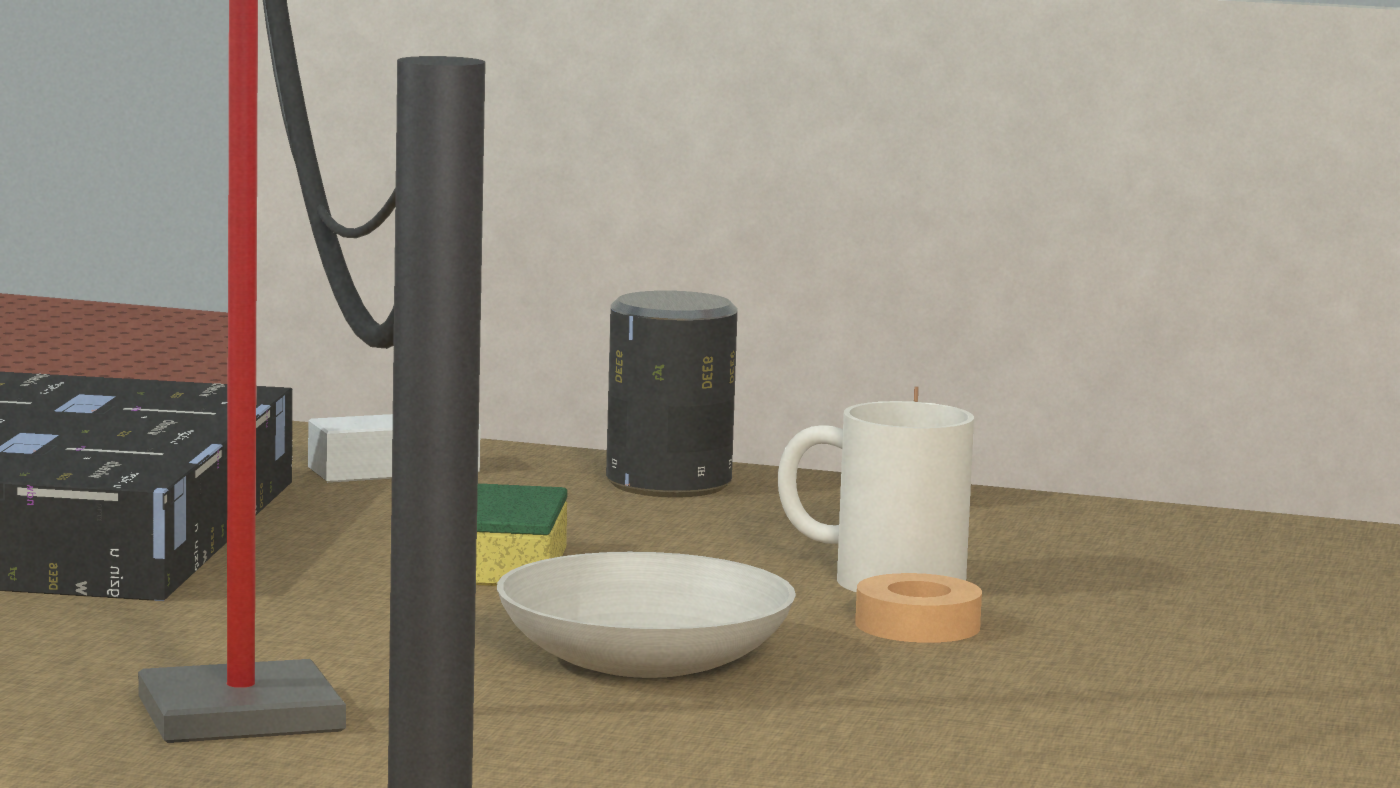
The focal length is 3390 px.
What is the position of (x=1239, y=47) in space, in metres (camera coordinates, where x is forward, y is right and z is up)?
(2.274, 0.361, 0.232)

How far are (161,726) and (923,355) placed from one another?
0.99 m

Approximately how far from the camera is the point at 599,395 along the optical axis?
244.7 cm

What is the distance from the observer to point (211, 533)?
179.4 centimetres

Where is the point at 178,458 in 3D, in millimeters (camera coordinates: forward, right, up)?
(1771, -272, -34)

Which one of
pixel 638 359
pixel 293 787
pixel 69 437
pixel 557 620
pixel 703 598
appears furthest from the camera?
pixel 638 359

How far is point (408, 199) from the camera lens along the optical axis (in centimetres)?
113.1

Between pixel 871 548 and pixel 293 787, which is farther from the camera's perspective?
pixel 871 548

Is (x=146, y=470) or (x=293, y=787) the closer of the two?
(x=293, y=787)

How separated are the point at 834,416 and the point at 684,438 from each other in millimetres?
457

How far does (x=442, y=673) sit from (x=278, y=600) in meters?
0.57

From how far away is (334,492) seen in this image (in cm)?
195.2

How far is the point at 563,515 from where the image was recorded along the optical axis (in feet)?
5.95

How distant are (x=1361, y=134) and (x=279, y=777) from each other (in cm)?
108.3

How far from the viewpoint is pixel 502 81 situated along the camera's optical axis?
2.42 meters

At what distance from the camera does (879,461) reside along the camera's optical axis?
68.82 inches

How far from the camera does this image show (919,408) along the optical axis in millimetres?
1804
